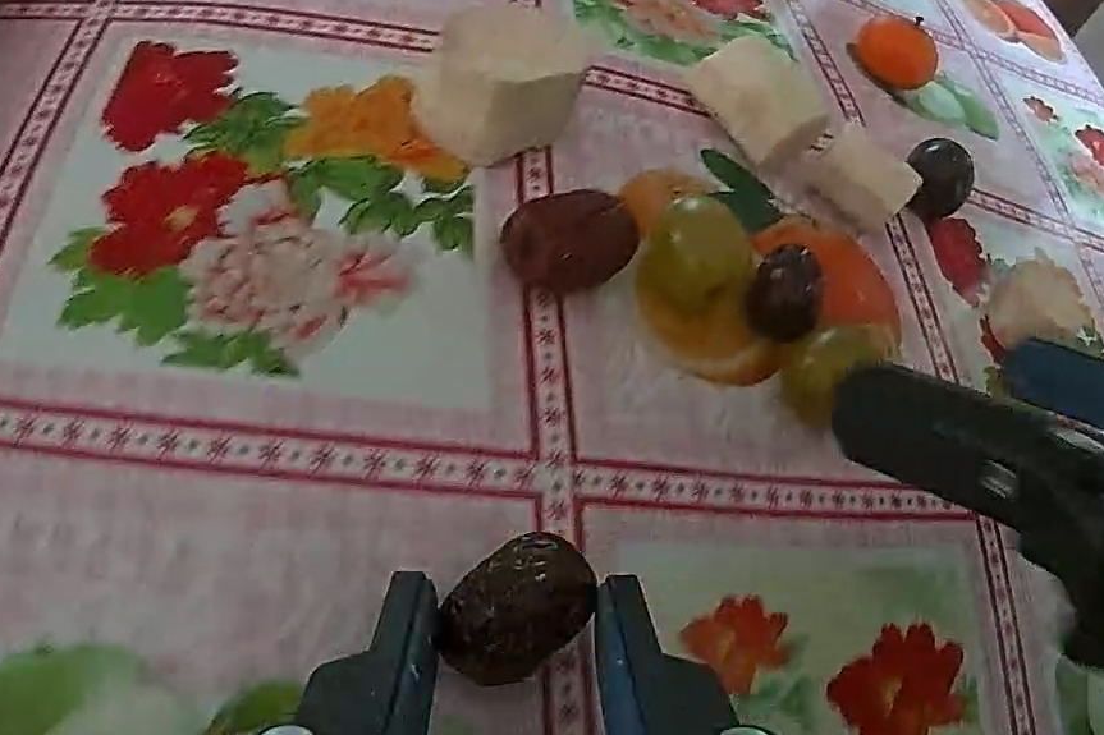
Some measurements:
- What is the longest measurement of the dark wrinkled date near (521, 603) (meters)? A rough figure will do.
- 0.03 m.
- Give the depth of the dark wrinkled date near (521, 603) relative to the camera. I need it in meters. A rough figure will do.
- 0.12 m.
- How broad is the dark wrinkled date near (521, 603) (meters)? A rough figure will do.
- 0.02 m.
